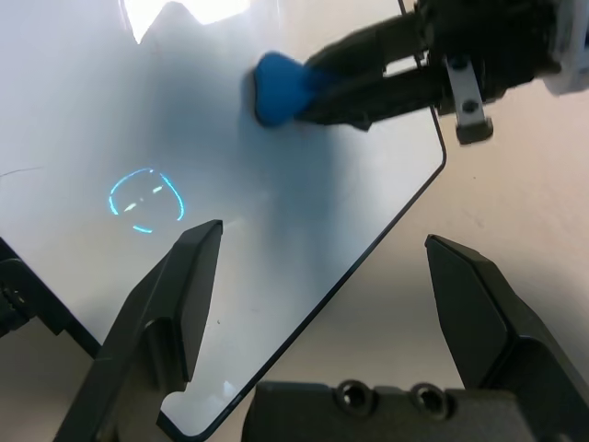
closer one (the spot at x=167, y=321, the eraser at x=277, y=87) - the spot at x=167, y=321
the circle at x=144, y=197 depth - 174 mm
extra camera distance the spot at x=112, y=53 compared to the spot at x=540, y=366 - 85 mm
